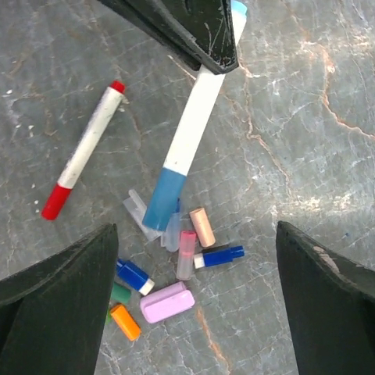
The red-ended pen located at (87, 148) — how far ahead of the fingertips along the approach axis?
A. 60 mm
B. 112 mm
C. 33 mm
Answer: B. 112 mm
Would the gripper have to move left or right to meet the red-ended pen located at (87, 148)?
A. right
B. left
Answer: B. left
